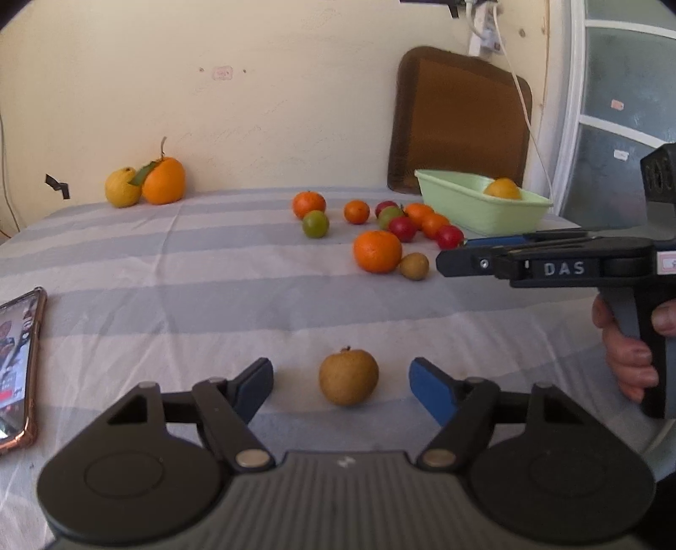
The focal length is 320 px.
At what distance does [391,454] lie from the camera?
0.198 feet

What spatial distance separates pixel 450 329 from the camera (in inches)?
8.17

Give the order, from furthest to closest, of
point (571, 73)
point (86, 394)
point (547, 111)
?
point (547, 111)
point (571, 73)
point (86, 394)

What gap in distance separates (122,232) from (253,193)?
0.798 feet

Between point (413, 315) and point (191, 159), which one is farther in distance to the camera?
point (191, 159)

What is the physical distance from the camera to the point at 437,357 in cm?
18.5

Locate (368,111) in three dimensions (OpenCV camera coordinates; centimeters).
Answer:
(4.2, -34.3, 53.1)

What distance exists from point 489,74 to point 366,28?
0.281m

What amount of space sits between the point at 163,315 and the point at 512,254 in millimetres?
224

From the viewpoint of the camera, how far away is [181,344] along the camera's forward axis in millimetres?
174

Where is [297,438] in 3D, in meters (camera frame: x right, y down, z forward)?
(-0.022, 0.067, 0.132)

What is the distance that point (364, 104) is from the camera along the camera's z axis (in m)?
0.522

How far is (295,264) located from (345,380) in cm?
14.8

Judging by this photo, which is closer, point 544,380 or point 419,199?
point 544,380

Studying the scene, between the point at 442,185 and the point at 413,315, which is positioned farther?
the point at 442,185

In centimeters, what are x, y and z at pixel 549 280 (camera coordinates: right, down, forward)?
(10.3, -0.5, 13.5)

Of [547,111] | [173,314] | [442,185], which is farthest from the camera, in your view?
[547,111]

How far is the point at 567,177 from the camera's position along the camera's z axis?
1.975 feet

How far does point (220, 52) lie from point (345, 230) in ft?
1.353

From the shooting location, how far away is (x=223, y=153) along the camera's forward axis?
0.504 meters

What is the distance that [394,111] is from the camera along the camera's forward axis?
53.2 cm

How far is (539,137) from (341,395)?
851 mm

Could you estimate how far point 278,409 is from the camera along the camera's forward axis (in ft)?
0.474
